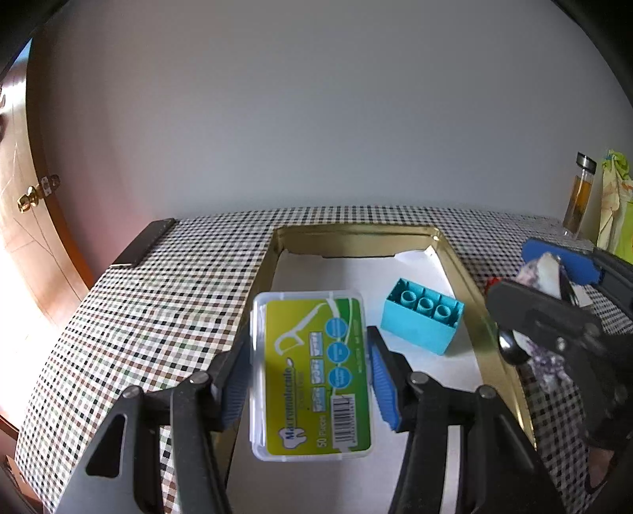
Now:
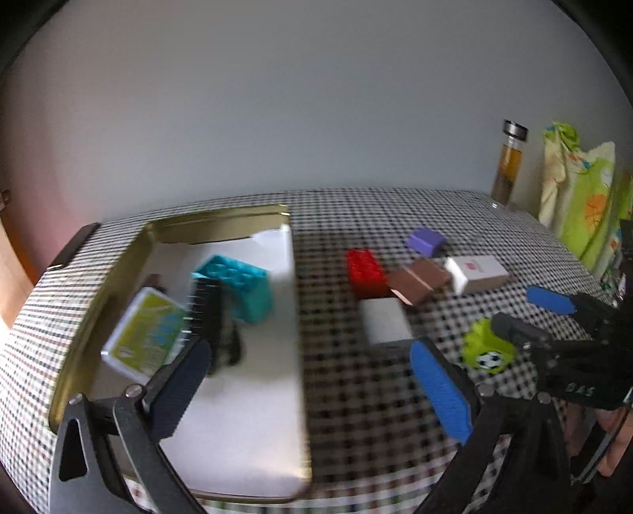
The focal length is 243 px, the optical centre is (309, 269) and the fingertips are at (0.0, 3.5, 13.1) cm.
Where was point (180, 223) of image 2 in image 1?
[315, 233]
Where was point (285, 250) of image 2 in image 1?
[443, 275]
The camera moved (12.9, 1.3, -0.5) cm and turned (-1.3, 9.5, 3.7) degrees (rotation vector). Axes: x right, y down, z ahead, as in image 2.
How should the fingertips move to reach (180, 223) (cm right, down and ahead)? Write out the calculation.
In image 1: (315, 233)
Lens distortion: too large to triangulate
Estimated depth ≈ 28.4 cm
Right of the camera ≈ -16.9 cm
Down from the camera ≈ -6.1 cm
From the fingertips = (right, down, depth) - fingertips = (-16.9, -6.1, 28.4) - (0.0, 3.5, 13.1) = (-16.9, -9.6, 15.3) cm
Between the fingers? no
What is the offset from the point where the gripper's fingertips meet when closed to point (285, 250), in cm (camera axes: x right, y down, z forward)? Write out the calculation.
In image 1: (443, 275)
Lens distortion: too large to triangulate
Estimated depth ≈ 27.7 cm
Right of the camera = (x - centre x) · depth / focal length = (285 - 309) · 27.7 / 243 = -2.7 cm
Down from the camera = (y - centre y) · depth / focal length = (250 - 269) · 27.7 / 243 = -2.2 cm
From the fingertips = (right, down, depth) - fingertips = (-2.7, -2.2, 27.7) - (0.0, 3.5, 13.1) = (-2.7, -5.7, 14.6) cm
Between the fingers? no
